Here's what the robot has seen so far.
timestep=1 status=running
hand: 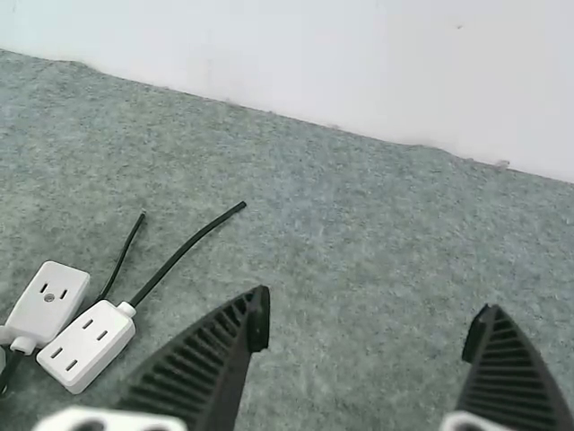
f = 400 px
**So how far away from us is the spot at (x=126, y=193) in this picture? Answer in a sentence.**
Judging by eye, the spot at (x=126, y=193) is 35.5 centimetres from the camera.

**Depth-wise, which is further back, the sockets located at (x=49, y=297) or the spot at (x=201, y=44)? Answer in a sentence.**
Of the sockets located at (x=49, y=297) and the spot at (x=201, y=44), the one farther from the camera is the spot at (x=201, y=44).

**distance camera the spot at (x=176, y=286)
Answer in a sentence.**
The estimated depth of the spot at (x=176, y=286) from the camera is 29.9 centimetres.

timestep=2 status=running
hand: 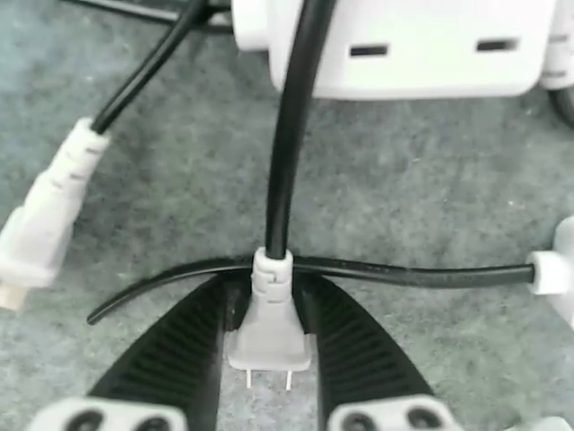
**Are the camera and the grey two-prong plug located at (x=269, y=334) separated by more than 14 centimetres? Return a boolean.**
False

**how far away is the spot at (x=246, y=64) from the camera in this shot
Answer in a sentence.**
The distance from the camera to the spot at (x=246, y=64) comes out to 9.3 centimetres.

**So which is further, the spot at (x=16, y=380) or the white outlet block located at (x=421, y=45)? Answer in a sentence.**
Comparing how far the spot at (x=16, y=380) and the white outlet block located at (x=421, y=45) are from the camera, the farther is the spot at (x=16, y=380).

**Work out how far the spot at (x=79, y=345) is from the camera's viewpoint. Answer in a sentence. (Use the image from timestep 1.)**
The spot at (x=79, y=345) is at a depth of 24.1 centimetres.

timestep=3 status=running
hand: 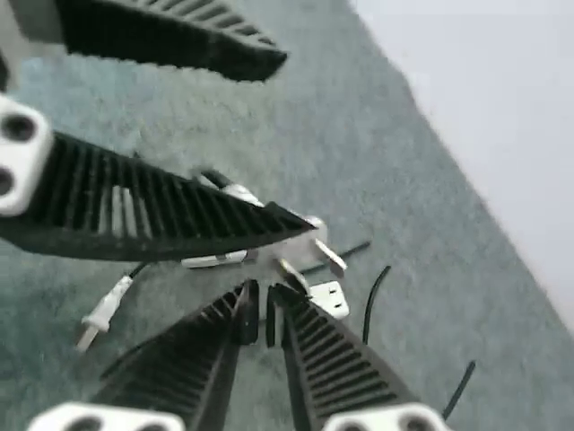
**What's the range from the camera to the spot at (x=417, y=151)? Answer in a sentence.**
Along the camera's viewing axis, the spot at (x=417, y=151) is 49.0 centimetres out.

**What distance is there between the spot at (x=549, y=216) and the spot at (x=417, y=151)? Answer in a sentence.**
The actual distance between the spot at (x=549, y=216) and the spot at (x=417, y=151) is close to 15.9 centimetres.

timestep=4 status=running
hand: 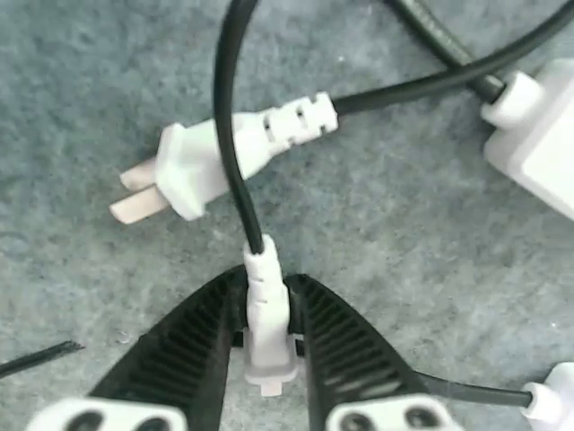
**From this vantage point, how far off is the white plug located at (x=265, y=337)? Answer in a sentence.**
The white plug located at (x=265, y=337) sits 10.6 centimetres from the camera.

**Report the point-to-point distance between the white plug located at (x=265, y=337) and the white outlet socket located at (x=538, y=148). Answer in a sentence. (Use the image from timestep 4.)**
The 3D distance between the white plug located at (x=265, y=337) and the white outlet socket located at (x=538, y=148) comes to 7.9 centimetres.

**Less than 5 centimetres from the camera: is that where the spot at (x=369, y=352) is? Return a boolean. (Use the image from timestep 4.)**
False

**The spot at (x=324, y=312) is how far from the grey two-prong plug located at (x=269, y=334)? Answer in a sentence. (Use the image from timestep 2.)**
As the crow flies, the grey two-prong plug located at (x=269, y=334) to the spot at (x=324, y=312) is 1.6 centimetres.

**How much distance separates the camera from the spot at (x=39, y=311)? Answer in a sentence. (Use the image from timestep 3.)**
In camera coordinates, the spot at (x=39, y=311) has a depth of 26.4 centimetres.

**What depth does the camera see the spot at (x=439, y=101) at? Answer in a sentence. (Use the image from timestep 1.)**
The range from the camera to the spot at (x=439, y=101) is 42.6 centimetres.

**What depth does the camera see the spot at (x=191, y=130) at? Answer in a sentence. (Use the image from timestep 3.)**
From the lens, the spot at (x=191, y=130) is about 37.3 centimetres away.

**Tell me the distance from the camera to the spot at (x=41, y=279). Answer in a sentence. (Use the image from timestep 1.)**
The estimated depth of the spot at (x=41, y=279) from the camera is 26.0 centimetres.

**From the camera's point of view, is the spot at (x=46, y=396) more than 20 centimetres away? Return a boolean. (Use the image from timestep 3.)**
True

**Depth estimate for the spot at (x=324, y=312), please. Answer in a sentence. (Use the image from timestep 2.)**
Relative to the camera, the spot at (x=324, y=312) sits at a depth of 10.5 centimetres.

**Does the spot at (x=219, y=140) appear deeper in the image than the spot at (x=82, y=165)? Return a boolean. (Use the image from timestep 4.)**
False

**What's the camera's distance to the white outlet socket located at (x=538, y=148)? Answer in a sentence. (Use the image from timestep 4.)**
The camera is separated from the white outlet socket located at (x=538, y=148) by 9.1 centimetres.

